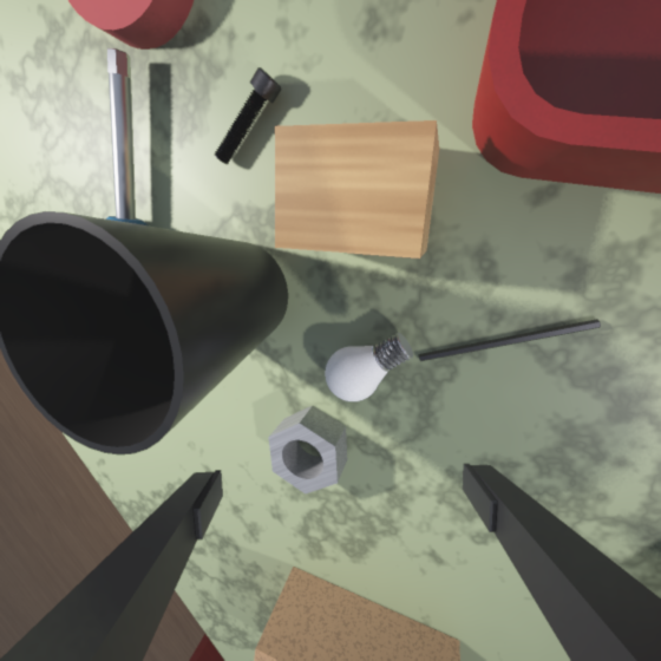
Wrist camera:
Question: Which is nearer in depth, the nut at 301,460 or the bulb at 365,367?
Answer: The bulb

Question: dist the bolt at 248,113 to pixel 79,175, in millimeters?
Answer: 123 mm

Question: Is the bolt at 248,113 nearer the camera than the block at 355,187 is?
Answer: No

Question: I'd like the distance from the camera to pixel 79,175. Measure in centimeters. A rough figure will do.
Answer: 21 cm

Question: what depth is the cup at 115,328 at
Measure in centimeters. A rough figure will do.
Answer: 15 cm

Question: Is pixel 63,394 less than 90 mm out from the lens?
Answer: No

